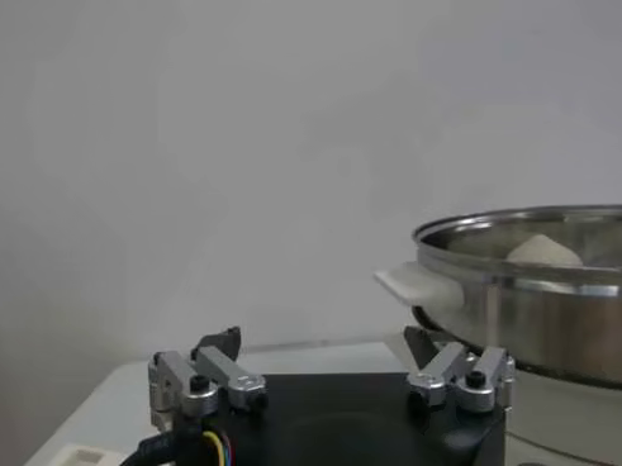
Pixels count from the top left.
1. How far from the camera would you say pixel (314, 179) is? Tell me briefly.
About 64.5 centimeters.
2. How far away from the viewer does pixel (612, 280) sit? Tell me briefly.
Somewhere near 24.0 centimeters.
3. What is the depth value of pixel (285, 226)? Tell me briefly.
65.8 centimeters from the camera.
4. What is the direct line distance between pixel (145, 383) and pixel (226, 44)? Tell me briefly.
Close to 51.3 centimeters.
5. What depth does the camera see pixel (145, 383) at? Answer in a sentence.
Its depth is about 61.3 centimeters.
